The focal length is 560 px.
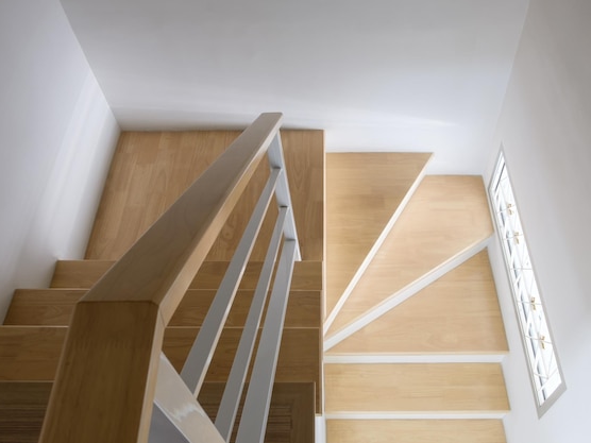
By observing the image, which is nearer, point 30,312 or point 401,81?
point 30,312

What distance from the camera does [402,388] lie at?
320 cm

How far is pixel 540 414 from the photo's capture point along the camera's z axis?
2711 millimetres

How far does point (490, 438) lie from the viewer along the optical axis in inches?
128

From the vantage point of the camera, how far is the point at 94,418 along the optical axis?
0.43 m

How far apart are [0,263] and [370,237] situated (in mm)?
2068

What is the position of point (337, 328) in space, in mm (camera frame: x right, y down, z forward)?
(241, 615, 3216)

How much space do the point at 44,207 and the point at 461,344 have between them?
243 cm

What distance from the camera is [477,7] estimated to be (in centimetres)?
290

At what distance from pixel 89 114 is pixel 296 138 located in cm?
130

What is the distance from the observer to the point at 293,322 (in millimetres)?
2106

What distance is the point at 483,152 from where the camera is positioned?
3.83 metres

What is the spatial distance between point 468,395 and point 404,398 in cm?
37

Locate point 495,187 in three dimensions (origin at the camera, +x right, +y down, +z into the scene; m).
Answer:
(1.35, -0.23, 3.78)

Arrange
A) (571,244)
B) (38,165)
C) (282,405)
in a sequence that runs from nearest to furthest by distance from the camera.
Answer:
(282,405) < (571,244) < (38,165)

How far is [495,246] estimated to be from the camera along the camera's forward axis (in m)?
3.60

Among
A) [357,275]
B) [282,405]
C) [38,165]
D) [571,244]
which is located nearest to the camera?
[282,405]

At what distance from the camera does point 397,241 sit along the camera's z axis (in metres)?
3.72

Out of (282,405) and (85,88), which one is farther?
(85,88)

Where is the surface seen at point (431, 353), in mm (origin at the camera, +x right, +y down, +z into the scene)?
(780, 759, 3224)

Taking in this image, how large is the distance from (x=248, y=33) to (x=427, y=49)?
100cm

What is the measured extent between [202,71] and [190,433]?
2983mm
